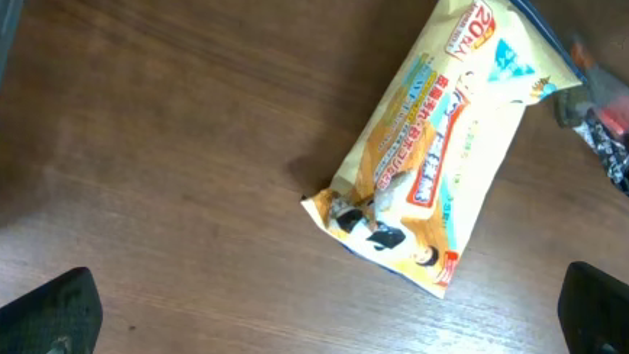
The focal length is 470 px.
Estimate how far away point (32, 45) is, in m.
0.30
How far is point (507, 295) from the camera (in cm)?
38.6
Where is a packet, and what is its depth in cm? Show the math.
Position in the image: (397, 205)
Endpoints: (370, 259), (525, 0)
Size in the image = √((525 − 370)² + (259 − 0)²) = 302 px
Real size ≈ 19.7 cm
Distance = focal length × real size ÷ size in the image = 470 × 19.7 ÷ 302 = 30.7 cm
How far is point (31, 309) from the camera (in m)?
0.07
